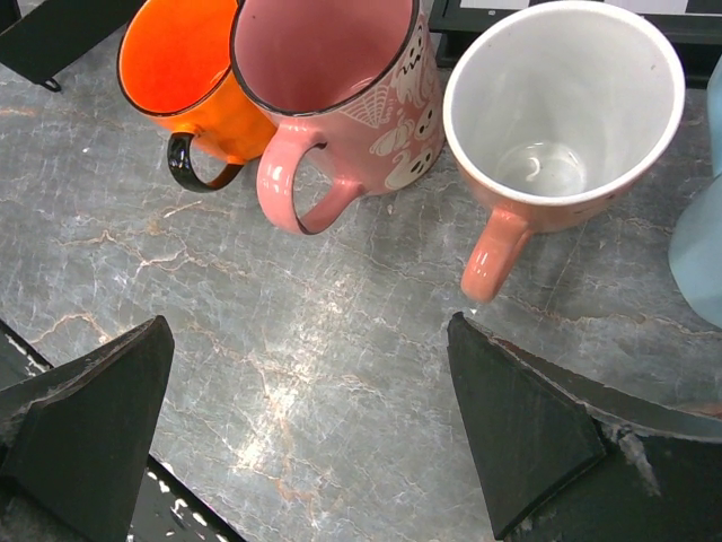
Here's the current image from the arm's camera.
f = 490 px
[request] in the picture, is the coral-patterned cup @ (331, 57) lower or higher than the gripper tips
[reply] Higher
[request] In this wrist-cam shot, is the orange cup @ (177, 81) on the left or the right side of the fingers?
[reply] Left
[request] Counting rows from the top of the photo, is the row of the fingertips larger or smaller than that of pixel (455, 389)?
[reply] Smaller
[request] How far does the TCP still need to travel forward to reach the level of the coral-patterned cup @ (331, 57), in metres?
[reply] 0.185 metres
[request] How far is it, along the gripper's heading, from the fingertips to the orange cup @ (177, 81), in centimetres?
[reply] 22.1 centimetres
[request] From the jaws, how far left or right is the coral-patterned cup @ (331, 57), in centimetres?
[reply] 1.1 centimetres to the right
